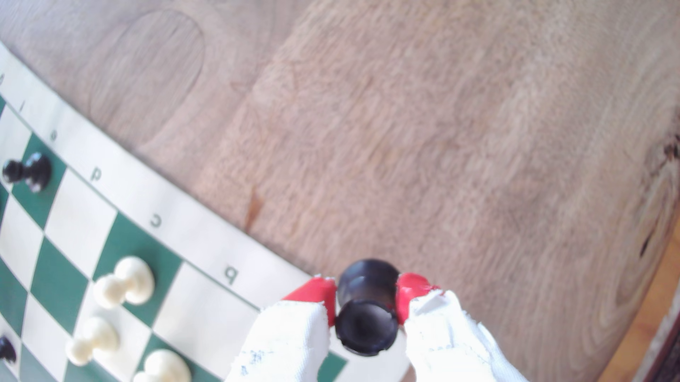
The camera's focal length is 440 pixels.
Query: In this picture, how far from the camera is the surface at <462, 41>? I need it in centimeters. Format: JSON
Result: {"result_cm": 16.9}
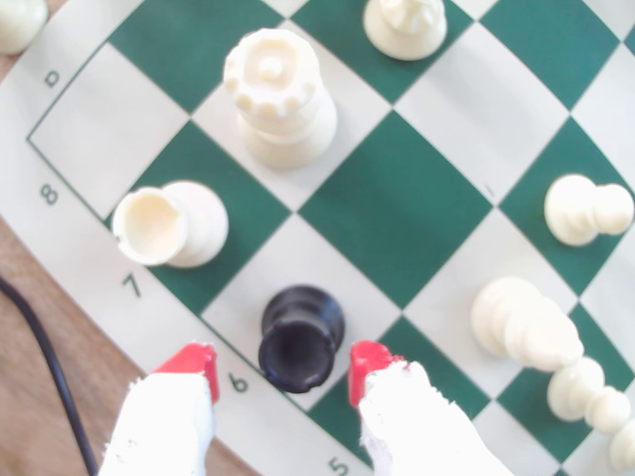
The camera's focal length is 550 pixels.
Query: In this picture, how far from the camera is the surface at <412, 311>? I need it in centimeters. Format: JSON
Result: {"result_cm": 13.5}
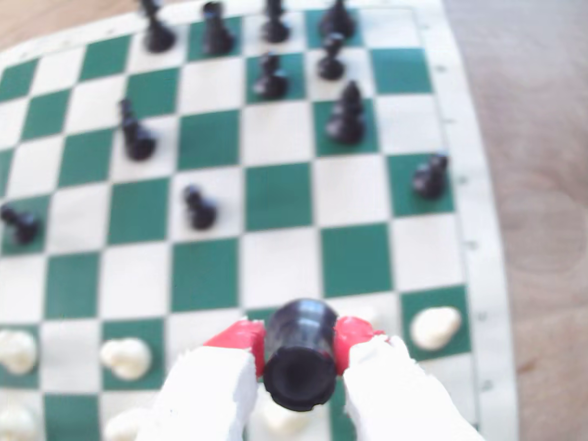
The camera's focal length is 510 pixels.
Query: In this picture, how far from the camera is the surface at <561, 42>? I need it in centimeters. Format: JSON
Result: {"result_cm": 29.7}
